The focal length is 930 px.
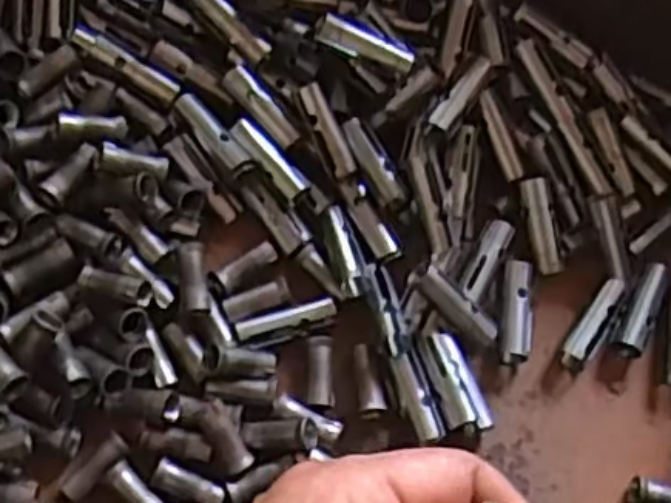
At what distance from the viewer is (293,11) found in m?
0.352

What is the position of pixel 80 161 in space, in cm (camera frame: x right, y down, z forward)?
(-9.1, -3.2, 33.2)

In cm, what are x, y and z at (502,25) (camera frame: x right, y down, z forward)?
(6.6, -8.9, 36.8)

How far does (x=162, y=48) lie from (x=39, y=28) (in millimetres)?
47

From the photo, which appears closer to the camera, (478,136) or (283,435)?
(283,435)

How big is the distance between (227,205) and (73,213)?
2.19 inches

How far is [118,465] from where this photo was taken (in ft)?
1.022

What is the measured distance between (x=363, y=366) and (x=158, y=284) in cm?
7.8

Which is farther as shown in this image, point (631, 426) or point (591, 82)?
point (591, 82)

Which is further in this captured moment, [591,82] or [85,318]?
[591,82]

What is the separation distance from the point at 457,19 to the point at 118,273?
0.161 metres

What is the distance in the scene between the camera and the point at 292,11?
13.87 inches

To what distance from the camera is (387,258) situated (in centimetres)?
34.6

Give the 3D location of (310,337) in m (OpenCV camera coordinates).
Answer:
(-0.009, 0.031, 0.336)

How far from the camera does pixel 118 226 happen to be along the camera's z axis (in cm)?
33.4

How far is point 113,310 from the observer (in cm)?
32.0

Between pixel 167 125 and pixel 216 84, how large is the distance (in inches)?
1.02

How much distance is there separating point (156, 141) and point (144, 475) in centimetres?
12.2

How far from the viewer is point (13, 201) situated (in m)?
0.326

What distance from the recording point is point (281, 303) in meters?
0.340

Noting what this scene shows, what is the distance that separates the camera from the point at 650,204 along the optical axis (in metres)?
0.367
